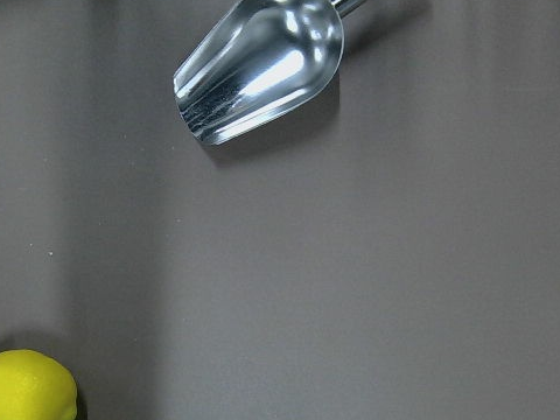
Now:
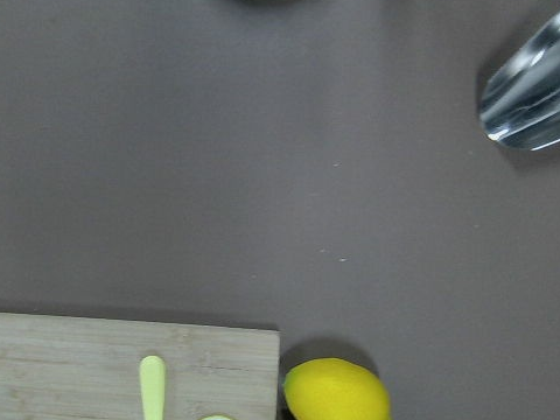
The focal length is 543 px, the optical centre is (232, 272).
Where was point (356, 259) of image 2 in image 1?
[64, 252]
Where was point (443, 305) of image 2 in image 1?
[147, 299]
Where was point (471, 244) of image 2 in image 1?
[173, 239]
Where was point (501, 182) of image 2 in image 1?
[200, 178]
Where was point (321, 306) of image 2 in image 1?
[30, 298]
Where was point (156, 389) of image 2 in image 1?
out of view
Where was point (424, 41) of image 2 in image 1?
[128, 40]
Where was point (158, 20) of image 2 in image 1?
out of view
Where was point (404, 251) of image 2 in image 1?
[109, 245]
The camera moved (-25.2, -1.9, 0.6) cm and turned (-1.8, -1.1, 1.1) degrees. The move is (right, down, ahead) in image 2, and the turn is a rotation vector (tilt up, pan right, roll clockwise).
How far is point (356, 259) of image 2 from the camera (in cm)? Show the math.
Match in image 1: (64, 252)
Lens distortion: small
With the camera's turn undone = (64, 252) rotated by (1.8, 1.1, -1.1) degrees = (75, 238)
Shift in x = 75 - 356 = -281 px
Pixels from centre = 75 - 232 = -157 px
Depth = (focal length * move right - pixels from centre * move ahead) / shift = (543 * (-25.2) - (-157) * 0.6) / (-281) = (-13683.6 - (-94.2)) / (-281) = -13589.4 / (-281) = 48.4 cm
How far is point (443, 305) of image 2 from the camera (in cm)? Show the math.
Match in image 1: (147, 299)
Lens distortion: small
With the camera's turn undone = (147, 299) rotated by (1.8, 1.1, -1.1) degrees = (158, 283)
Shift in x = 158 - 443 = -285 px
Pixels from centre = 158 - 232 = -74 px
Depth = (focal length * move right - pixels from centre * move ahead) / shift = (543 * (-25.2) - (-74) * 0.6) / (-285) = (-13683.6 - (-44.4)) / (-285) = -13639.2 / (-285) = 47.9 cm
